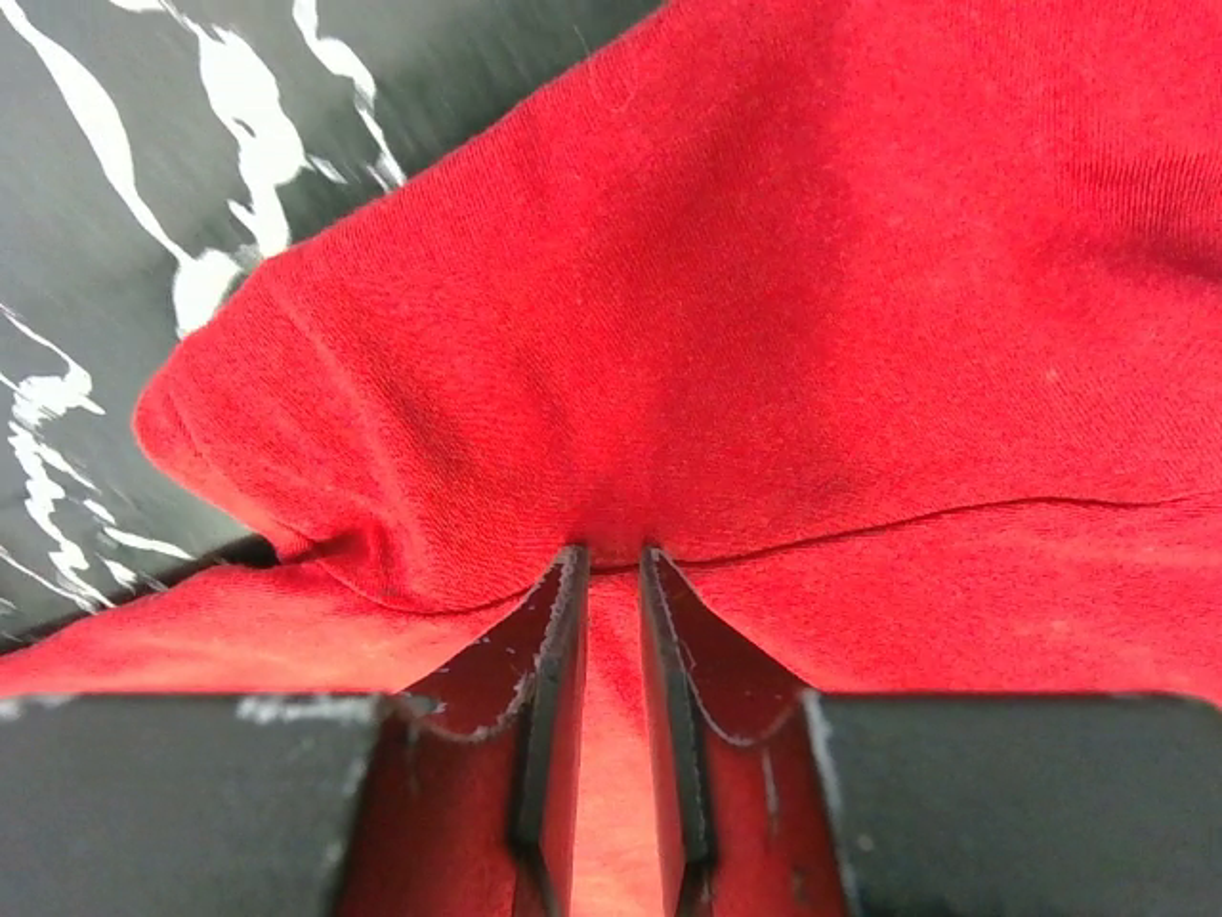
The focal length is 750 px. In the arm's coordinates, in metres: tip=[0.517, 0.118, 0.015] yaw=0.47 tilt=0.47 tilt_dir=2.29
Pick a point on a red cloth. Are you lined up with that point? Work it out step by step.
Red cloth: pixel (825, 297)
Going straight down, the gripper lands at: (611, 558)
Error right in the image: about 0.037 m
Error up in the image: about 0.053 m
Image right, in the arm's axes = (cos(yaw), sin(yaw)) = (cos(0.47), sin(0.47)) = (0.892, 0.453)
Image up, in the arm's axes = (-sin(yaw), cos(yaw)) = (-0.453, 0.892)
Move = error right * image right + error up * image up = 0.037 * (0.892, 0.453) + 0.053 * (-0.453, 0.892) = (0.009, 0.064) m
Target = tip + move = (0.517, 0.118) + (0.009, 0.064) = (0.526, 0.182) m
Distance to move = sqrt(0.009^2 + 0.064^2) = 0.065 m
Lined up (within 0.02 m)? 0.065 >= 0.02, so no
